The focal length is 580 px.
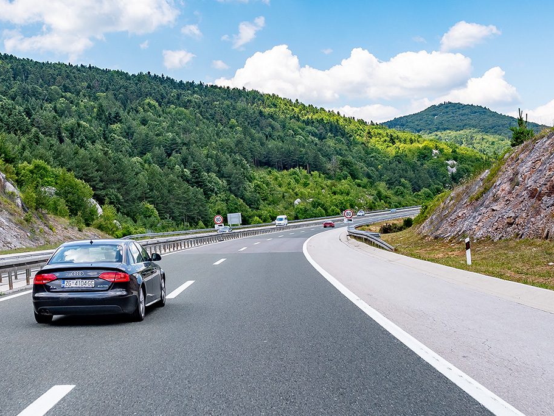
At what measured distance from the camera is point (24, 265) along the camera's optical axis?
16487mm

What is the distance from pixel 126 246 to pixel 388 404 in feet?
20.0

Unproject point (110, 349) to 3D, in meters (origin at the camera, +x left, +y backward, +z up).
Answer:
(2.00, -6.95, -1.70)

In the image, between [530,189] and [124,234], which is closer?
[530,189]

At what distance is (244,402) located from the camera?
4744 millimetres

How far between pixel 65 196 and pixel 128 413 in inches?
2396

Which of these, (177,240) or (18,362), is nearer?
(18,362)

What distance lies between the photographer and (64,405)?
4.71 m

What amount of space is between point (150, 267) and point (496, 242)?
1526cm

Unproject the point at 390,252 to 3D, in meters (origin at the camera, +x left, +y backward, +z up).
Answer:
(-4.76, -24.11, -1.86)

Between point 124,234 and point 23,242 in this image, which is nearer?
point 23,242

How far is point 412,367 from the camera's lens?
19.1 feet

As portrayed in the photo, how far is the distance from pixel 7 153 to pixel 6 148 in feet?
1.52

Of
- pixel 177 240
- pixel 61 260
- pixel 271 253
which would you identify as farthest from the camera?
pixel 177 240

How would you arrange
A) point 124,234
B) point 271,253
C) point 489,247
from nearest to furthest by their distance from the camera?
point 489,247
point 271,253
point 124,234

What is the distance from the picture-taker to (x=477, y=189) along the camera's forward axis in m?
29.3

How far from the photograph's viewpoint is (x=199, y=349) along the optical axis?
6835 mm

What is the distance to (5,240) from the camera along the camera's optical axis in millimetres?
37465

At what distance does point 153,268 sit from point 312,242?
28162mm

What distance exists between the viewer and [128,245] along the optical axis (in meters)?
9.74

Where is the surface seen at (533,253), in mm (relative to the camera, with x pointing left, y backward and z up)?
(-7794, -17509, -1370)

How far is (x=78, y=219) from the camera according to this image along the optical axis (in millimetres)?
55726

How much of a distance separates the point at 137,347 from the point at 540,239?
15.6 metres
